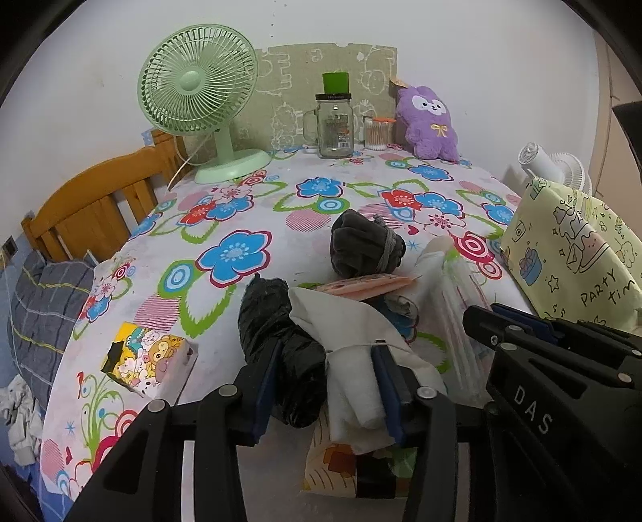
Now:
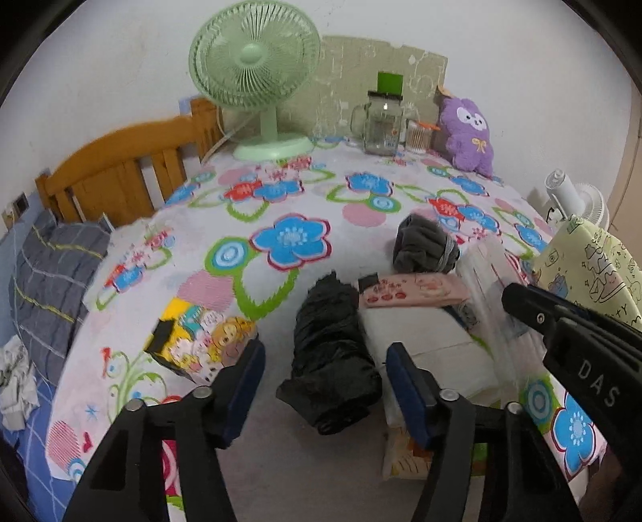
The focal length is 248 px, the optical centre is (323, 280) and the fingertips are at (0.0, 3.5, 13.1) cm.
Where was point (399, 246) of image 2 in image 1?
[332, 250]
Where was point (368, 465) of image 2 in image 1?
[287, 478]
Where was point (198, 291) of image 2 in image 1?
[151, 314]
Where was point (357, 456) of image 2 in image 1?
[278, 470]
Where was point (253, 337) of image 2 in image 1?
[185, 353]
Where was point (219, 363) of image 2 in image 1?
[153, 377]
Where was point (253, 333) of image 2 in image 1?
[183, 349]
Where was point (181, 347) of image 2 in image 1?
[127, 365]
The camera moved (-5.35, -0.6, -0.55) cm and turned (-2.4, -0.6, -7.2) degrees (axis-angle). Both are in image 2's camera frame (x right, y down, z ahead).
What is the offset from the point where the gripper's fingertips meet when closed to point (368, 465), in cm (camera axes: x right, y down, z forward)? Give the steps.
Same point in image 1: (287, 478)
Lens distortion: too large to triangulate
Depth: about 11.3 cm
Right of the camera: about 2.6 cm
Down from the camera: about 10.7 cm
Offset = (right, down, depth) - fingertips = (2.6, 10.7, 11.3) - (0.0, 3.5, 13.1) = (2.6, 7.2, -1.8) cm
Would closing now pinch that exact spot? no
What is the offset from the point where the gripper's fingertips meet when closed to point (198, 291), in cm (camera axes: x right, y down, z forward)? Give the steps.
Same point in image 1: (151, 314)
Lens distortion: too large to triangulate
Depth: about 20.0 cm
Right of the camera: about -11.1 cm
Down from the camera: about 0.9 cm
Offset = (right, down, depth) - fingertips = (-11.1, 0.9, 20.0) - (0.0, 3.5, 13.1) = (-11.1, -2.6, 6.9) cm
Would closing now pinch that exact spot? no
